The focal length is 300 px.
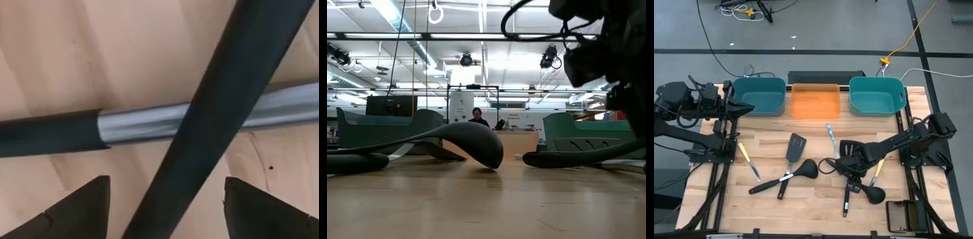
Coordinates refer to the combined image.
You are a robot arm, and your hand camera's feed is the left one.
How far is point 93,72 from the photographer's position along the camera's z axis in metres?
0.143

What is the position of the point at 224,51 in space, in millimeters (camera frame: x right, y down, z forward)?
(21, -22, 102)

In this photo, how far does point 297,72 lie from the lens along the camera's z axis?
0.123m

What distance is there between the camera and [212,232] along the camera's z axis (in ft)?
0.506

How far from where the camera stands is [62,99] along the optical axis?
151 mm

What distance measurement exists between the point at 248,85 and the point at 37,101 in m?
0.106

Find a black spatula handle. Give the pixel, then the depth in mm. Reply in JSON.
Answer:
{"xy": [212, 117], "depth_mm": 106}

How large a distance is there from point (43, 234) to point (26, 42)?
0.112m

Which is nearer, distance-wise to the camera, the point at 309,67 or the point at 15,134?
the point at 309,67

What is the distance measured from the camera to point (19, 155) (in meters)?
0.150

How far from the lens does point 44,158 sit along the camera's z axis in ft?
0.540

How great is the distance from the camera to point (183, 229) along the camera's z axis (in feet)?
0.517

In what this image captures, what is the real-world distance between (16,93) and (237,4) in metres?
0.117

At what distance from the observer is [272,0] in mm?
93

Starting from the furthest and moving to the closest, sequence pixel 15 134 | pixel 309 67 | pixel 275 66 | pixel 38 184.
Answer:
pixel 38 184
pixel 15 134
pixel 309 67
pixel 275 66

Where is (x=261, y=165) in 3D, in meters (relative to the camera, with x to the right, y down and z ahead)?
(0.046, 0.021, 0.138)

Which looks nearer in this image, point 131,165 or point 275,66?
point 275,66

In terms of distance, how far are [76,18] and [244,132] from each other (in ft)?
0.292
